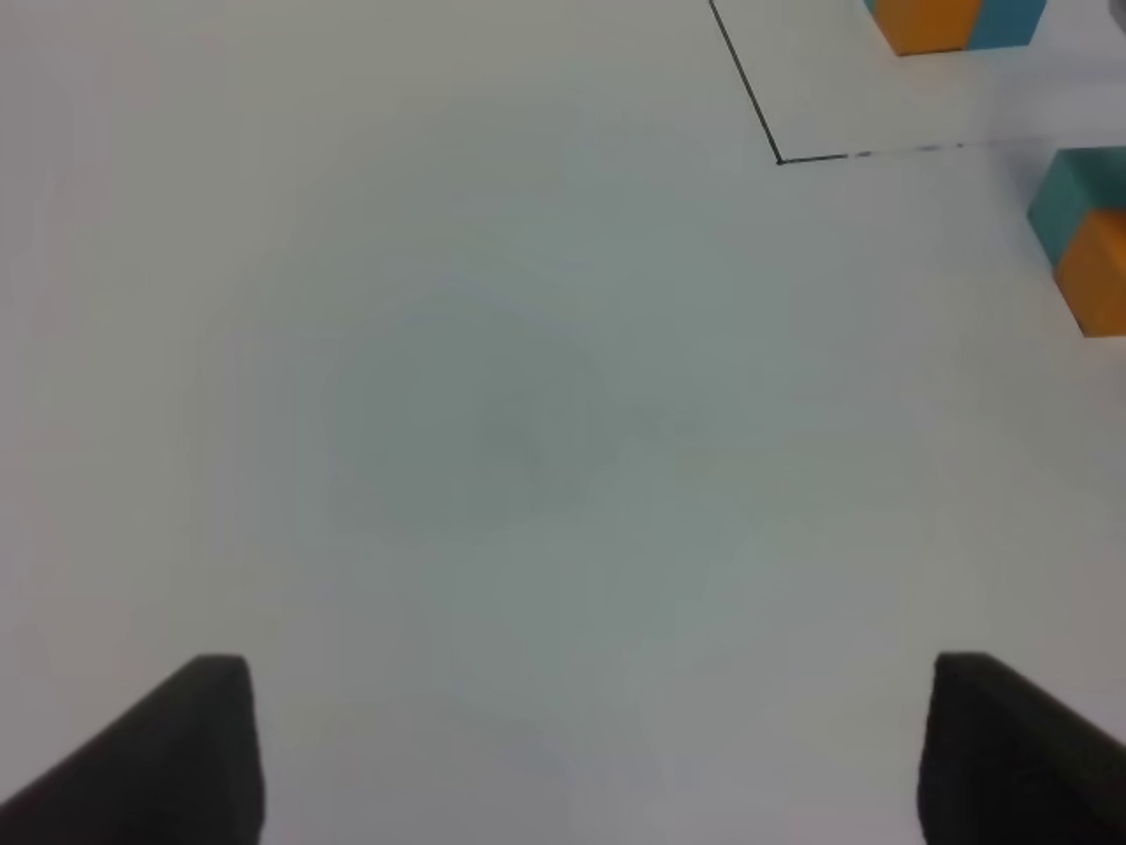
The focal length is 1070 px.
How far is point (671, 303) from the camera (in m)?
0.48
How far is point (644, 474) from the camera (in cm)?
42.5
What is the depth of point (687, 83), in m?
0.57
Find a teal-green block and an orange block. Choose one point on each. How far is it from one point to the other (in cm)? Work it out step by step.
Teal-green block: pixel (1084, 180), depth ≈ 47.3 cm
Orange block: pixel (1093, 268), depth ≈ 46.3 cm
Gap across the image ≈ 4.0 cm
Depth gap = 47.3 − 46.3 = 1.0 cm
Straight-line distance = √(gap across the image² + depth gap²) = √(4.0² + 1.0²) = 4.1 cm
